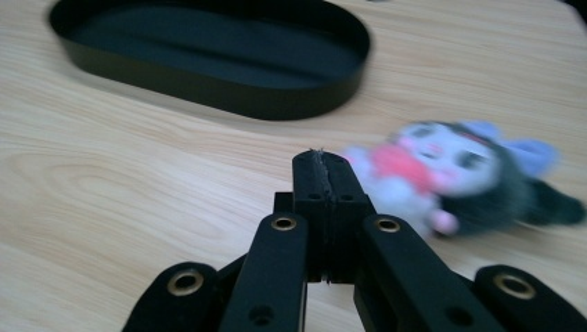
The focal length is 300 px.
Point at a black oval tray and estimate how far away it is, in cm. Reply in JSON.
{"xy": [277, 105], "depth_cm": 21.5}
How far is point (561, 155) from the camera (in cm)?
21.5
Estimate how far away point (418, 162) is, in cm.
14.8
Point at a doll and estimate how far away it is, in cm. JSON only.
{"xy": [458, 172], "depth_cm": 14.4}
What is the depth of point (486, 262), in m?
0.161
